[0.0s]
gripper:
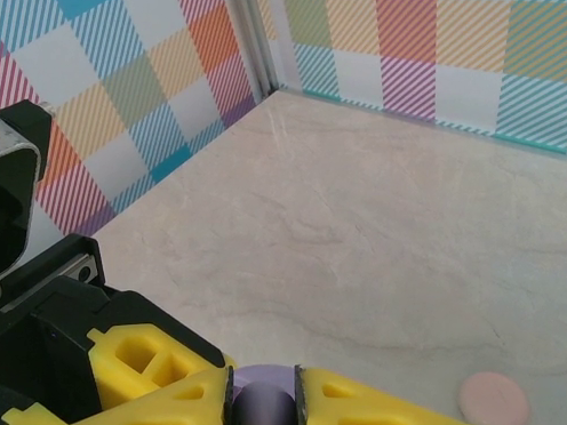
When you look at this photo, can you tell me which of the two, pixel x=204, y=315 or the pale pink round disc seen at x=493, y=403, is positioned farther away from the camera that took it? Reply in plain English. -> Pixel x=204, y=315.
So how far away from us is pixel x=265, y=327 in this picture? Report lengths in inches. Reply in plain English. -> That's 18.6 inches.
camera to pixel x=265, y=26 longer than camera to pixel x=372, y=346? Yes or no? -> yes
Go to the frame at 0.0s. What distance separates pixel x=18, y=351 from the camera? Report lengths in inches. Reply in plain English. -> I'd estimate 4.7 inches.
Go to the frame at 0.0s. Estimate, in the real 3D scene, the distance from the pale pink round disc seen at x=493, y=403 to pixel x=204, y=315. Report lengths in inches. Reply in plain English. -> Just about 11.5 inches.
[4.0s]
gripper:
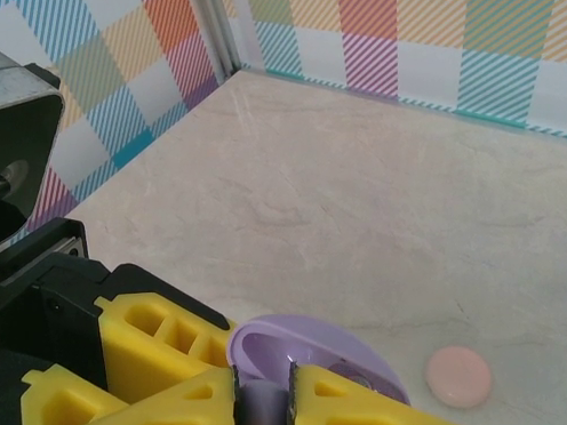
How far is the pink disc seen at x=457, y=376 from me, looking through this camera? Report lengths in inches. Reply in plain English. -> The pink disc seen at x=457, y=376 sits about 14.3 inches away.
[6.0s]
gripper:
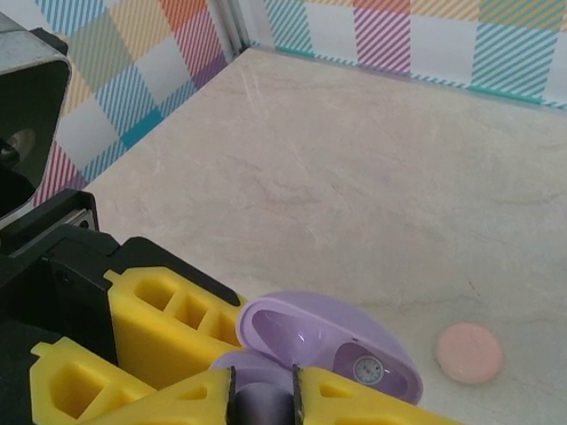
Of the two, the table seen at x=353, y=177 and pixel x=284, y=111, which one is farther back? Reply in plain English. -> Pixel x=284, y=111 is the more distant one.
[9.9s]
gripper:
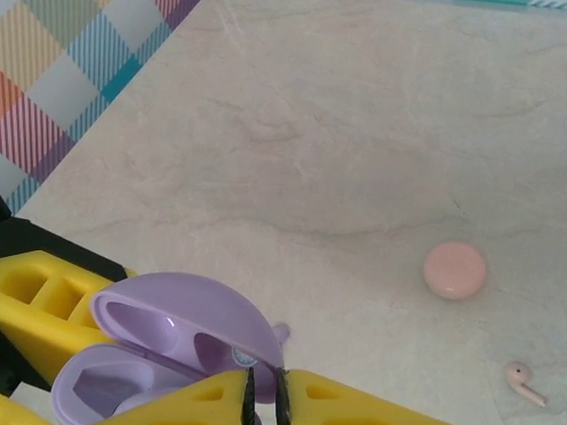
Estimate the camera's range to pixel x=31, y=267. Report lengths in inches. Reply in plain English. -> Approximately 4.5 inches.
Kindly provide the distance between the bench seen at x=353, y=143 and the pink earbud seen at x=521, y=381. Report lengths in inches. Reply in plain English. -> Best guess: 10.9 inches.
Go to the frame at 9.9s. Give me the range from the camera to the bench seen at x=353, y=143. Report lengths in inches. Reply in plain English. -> Estimated at 19.6 inches.
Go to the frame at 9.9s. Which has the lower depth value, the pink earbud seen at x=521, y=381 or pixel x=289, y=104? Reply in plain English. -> The pink earbud seen at x=521, y=381, by the look of it.
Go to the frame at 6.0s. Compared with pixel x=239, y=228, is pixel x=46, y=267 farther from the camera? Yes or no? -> no
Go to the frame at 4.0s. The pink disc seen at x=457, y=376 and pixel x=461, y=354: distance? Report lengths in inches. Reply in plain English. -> They're about 0.8 inches apart.
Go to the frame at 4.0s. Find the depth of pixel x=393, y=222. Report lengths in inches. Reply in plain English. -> Approximately 20.0 inches.
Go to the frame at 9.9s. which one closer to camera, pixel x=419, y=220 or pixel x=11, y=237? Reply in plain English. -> Pixel x=11, y=237 is nearer the lens.
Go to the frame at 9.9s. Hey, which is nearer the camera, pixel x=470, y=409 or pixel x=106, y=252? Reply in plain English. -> Pixel x=470, y=409 is in front.
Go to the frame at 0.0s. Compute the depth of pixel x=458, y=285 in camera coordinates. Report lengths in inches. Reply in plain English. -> 18.1 inches.
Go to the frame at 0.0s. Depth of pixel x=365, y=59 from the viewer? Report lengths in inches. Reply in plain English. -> It's 27.5 inches away.
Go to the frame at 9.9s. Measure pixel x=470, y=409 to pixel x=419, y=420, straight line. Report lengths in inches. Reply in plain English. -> I get 12.6 inches.
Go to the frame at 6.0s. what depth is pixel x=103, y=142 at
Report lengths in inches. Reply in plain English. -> Looks like 28.1 inches.
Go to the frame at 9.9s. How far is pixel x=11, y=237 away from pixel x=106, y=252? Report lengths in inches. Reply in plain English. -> I get 16.9 inches.
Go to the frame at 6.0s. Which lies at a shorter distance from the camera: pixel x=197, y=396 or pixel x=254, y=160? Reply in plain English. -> Pixel x=197, y=396 is the nearer one.
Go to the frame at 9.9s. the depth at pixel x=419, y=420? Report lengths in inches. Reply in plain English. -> Close to 2.7 inches.
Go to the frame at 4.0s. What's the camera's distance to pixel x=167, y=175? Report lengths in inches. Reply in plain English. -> Close to 25.5 inches.
